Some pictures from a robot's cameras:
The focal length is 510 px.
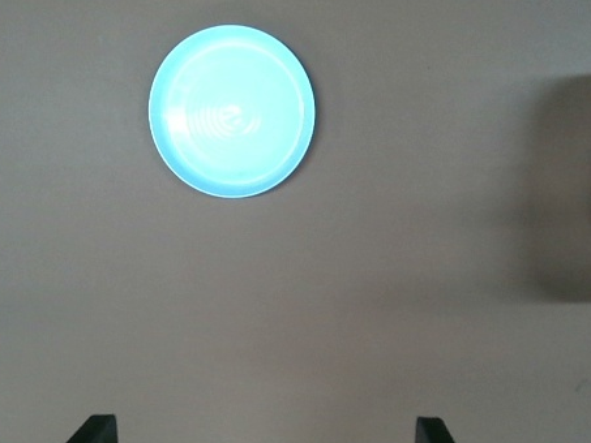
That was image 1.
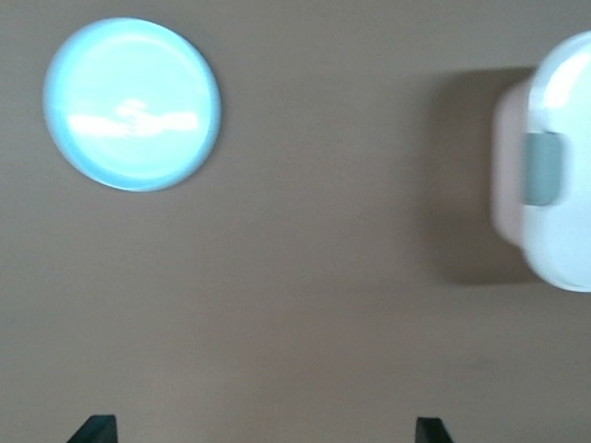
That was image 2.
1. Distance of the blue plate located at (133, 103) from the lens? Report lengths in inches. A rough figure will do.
23
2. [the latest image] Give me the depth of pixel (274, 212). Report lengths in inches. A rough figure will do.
24
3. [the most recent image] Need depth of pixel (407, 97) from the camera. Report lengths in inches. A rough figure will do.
23
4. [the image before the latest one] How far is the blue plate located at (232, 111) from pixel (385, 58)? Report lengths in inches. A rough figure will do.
7
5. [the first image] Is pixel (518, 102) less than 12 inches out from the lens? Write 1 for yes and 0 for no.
0
